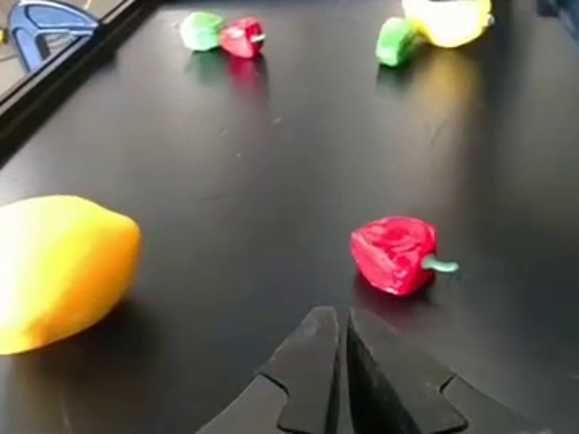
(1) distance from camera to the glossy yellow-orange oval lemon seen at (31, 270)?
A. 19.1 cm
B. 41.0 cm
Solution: A
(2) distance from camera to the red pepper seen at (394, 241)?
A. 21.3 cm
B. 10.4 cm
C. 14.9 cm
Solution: A
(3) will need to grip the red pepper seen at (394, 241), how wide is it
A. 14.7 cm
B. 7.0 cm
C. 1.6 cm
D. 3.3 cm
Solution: D
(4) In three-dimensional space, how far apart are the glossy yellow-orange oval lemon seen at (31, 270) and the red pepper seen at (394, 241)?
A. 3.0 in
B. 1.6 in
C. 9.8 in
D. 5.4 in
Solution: D
